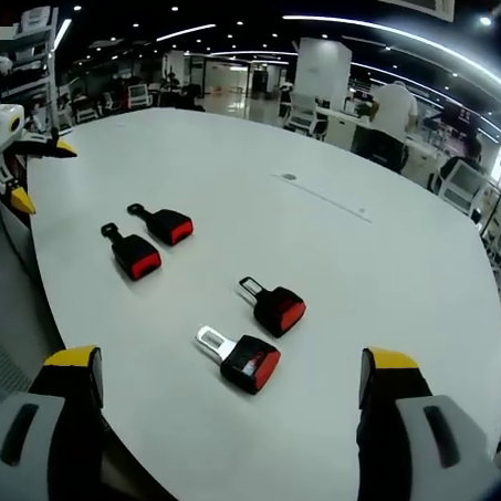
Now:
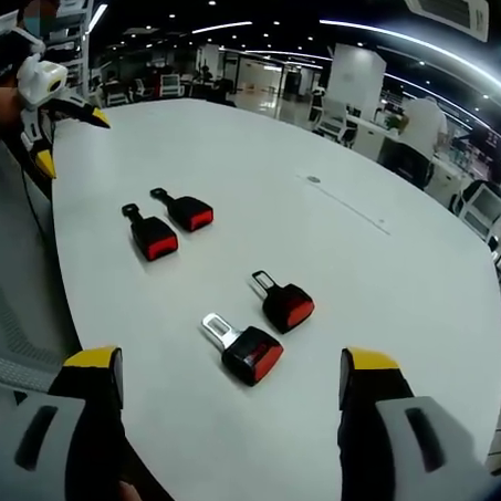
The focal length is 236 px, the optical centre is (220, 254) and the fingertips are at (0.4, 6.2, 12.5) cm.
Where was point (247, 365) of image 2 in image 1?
[247, 374]
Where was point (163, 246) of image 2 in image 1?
[146, 263]
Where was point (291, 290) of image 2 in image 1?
[280, 293]
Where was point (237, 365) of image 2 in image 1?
[236, 376]
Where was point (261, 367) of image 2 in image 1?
[261, 375]
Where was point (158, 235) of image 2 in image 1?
[140, 252]
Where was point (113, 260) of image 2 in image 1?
[98, 281]
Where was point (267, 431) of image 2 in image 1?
[275, 437]
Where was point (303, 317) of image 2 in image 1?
[296, 319]
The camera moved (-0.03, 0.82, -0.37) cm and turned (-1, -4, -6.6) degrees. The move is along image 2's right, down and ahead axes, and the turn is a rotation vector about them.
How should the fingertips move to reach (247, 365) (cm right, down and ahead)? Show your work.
In image 1: (247, 374)
Lens distortion: too large to triangulate
Depth ≈ 20.8 cm
Right of the camera ≈ 2.6 cm
Down from the camera ≈ 10.6 cm
From the fingertips = (right, down, depth) - fingertips = (2.6, 10.6, 20.8) - (0.4, 6.2, 12.5) = (2.2, 4.4, 8.3) cm
Between the fingers? no
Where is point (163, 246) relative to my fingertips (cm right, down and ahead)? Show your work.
In image 1: (146, 263)
Lens distortion: small
With the camera's turn undone = (146, 263) rotated by (1, 4, 6.6) degrees = (163, 251)
Disparity in y = 251 - 246 = 5 px, too small to triangulate
Depth ≈ 32.7 cm
Right of the camera ≈ -8.1 cm
Down from the camera ≈ -1.2 cm
From the fingertips = (right, down, depth) - fingertips = (-8.1, -1.2, 32.7) - (0.4, 6.2, 12.5) = (-8.5, -7.4, 20.2) cm
Between the fingers? no
